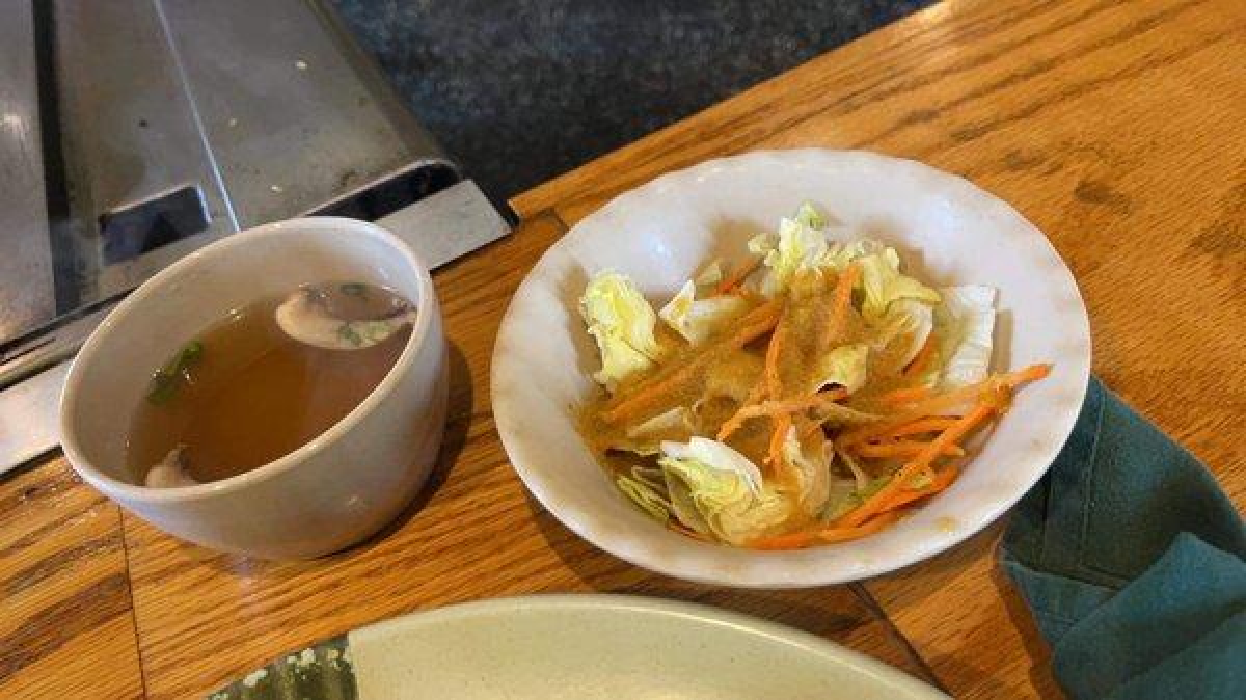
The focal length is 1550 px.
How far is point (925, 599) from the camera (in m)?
0.392
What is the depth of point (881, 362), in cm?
43.2
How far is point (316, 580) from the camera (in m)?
0.428
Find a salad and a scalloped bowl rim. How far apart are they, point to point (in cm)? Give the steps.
Salad: at (792, 391), depth: about 41.8 cm
Scalloped bowl rim: at (810, 559), depth: about 36.7 cm
Offset across the image: about 3.8 cm
Depth offset = 41.8 - 36.7 = 5.1 cm
Total distance = sqrt(offset across the image^2 + depth offset^2) = sqrt(3.8^2 + 5.1^2) = 6.4 cm
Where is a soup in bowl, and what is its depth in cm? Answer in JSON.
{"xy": [268, 389], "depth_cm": 44.2}
